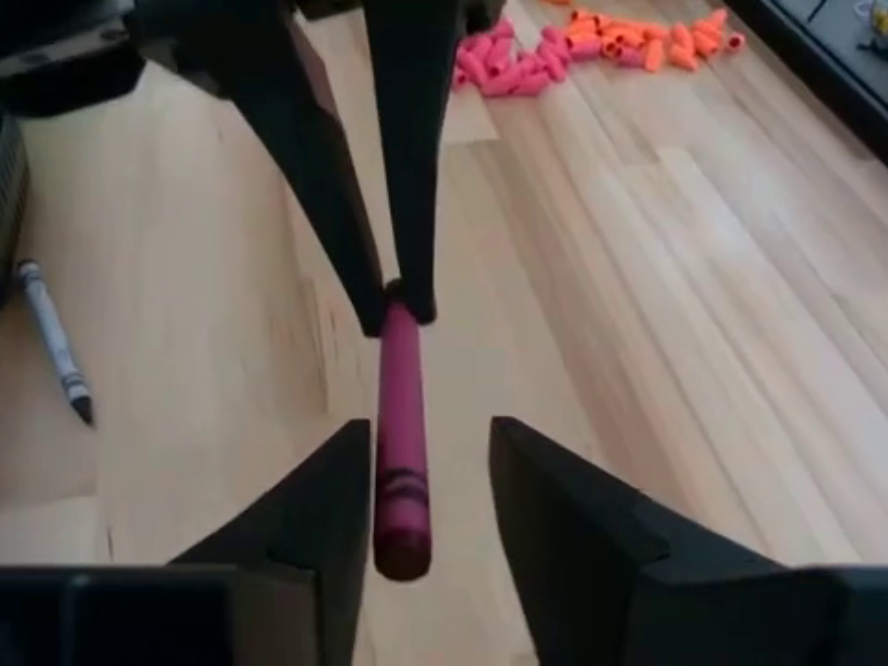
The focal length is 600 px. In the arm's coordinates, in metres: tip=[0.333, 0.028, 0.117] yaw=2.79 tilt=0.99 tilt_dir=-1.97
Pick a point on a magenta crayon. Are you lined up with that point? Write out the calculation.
Magenta crayon: pixel (404, 539)
Spot straight below the gripper: (380, 598)
Error right in the picture: about -0.008 m, ignoring height (the point only appears right of the landing spot because of the viewpoint)
Error up in the picture: about -0.023 m, ignoring height (the point only appears above the landing spot because of the viewpoint)
Picture right, in the arm's axes = (cos(yaw), sin(yaw)) = (cos(2.79), sin(2.79)) = (-0.939, 0.344)
Picture up, in the arm's axes = (-sin(yaw), cos(yaw)) = (-0.344, -0.939)
Move = error right * picture right + error up * picture up = -0.008 * (-0.939, 0.344) + (-0.023) * (-0.344, -0.939) = (0.015, 0.019) m
Target = tip + move = (0.333, 0.028) + (0.015, 0.019) = (0.348, 0.047) m
Distance to move = sqrt(0.015^2 + 0.019^2) = 0.024 m
Lined up (within 0.02 m)? 0.024 >= 0.02, so no
